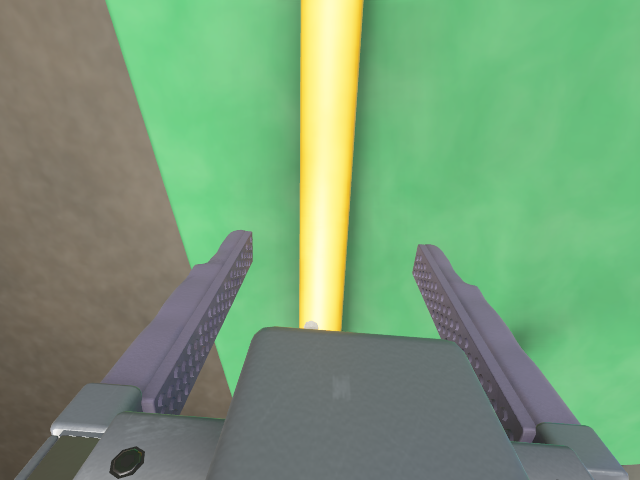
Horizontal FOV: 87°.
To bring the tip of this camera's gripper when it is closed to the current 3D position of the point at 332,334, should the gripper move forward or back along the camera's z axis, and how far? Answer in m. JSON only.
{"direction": "back", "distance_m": 0.120}

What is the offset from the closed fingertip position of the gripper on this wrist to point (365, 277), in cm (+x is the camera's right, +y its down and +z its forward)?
(2.3, 1.9, 5.4)

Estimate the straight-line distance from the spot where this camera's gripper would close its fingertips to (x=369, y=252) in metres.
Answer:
0.052

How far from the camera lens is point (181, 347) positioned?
0.089m

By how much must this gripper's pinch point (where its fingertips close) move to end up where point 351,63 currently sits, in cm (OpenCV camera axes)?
(0.7, -8.6, -1.7)

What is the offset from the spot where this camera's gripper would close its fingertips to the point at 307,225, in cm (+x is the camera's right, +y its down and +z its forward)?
(-1.4, -1.4, 1.3)

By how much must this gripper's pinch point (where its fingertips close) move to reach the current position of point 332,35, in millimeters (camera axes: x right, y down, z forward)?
(-2, -94, -25)

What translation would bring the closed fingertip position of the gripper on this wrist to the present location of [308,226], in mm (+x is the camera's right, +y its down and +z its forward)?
(-13, -14, 13)

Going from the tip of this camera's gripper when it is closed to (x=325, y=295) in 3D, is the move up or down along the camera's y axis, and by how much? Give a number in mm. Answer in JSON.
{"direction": "down", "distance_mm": 26}

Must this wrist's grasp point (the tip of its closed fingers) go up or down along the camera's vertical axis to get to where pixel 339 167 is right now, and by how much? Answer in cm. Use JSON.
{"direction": "up", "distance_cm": 4.3}

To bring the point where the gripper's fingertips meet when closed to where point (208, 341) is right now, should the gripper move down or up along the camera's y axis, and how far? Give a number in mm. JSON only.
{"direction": "down", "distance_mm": 27}

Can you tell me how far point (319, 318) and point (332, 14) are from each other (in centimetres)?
15.5

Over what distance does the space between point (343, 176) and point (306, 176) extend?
0.062ft

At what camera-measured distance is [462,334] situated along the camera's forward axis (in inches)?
4.23

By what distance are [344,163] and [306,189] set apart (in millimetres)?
24

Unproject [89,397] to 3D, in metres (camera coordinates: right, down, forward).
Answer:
(-0.048, 0.033, 0.070)

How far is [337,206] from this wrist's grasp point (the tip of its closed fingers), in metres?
0.025

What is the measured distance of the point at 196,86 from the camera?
179 millimetres

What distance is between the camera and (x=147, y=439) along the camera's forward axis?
0.180ft

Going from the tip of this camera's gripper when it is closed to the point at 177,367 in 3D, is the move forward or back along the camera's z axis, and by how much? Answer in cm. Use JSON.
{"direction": "back", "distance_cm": 8.4}
